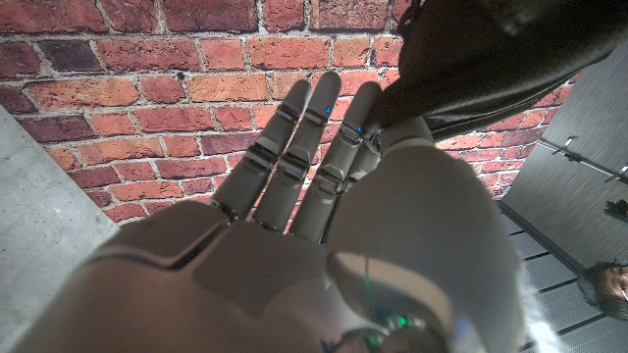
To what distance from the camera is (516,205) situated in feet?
6.30

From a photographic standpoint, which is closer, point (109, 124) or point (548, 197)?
point (109, 124)

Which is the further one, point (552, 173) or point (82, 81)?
point (552, 173)

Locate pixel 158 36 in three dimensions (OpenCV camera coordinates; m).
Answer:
(-0.334, -0.285, 0.457)

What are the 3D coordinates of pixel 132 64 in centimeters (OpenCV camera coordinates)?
(-40.1, -24.1, 47.3)

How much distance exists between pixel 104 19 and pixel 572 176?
7.996ft

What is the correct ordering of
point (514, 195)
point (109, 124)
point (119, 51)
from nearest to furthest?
point (119, 51), point (109, 124), point (514, 195)

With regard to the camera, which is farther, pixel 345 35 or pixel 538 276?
pixel 538 276

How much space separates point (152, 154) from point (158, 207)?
192 millimetres

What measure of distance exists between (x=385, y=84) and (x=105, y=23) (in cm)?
62.7

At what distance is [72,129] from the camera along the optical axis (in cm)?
52.2

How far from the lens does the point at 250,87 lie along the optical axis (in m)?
0.54

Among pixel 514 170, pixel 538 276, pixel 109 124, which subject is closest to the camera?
pixel 109 124

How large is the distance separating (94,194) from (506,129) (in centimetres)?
135.1

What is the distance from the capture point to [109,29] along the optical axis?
17.12 inches

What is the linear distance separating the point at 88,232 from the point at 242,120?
703mm

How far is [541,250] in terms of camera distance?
1710mm

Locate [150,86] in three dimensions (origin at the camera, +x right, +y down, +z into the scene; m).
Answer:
(-0.388, -0.209, 0.505)

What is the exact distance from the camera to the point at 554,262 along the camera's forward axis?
5.371ft

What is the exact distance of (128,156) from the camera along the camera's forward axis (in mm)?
592

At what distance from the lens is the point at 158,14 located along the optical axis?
1.428ft

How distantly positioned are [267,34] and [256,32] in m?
0.02

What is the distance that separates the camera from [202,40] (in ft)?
1.54
